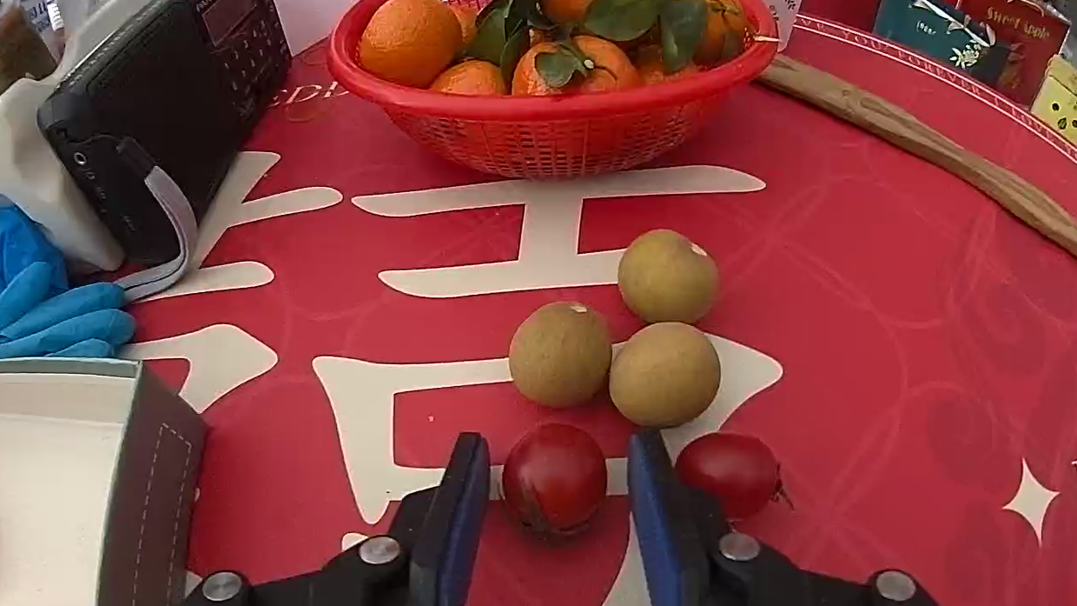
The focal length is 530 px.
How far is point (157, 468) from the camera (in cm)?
10.5
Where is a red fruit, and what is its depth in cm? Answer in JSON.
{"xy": [557, 468], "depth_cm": 10.6}
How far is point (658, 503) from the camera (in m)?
0.09
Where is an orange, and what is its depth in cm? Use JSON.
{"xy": [412, 36], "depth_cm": 15.6}
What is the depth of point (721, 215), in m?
0.17
